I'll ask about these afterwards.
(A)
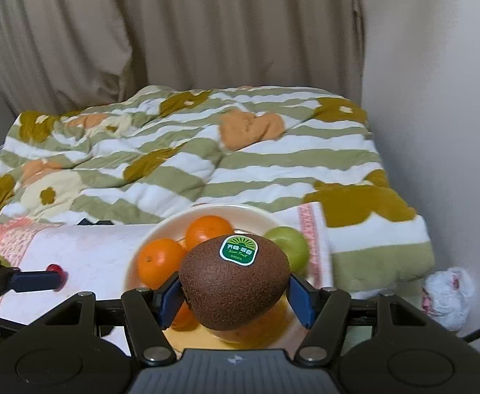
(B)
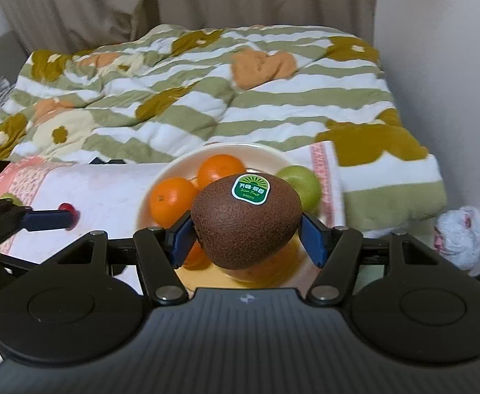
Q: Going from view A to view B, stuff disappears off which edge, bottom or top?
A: Top
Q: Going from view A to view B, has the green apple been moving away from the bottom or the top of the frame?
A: The bottom
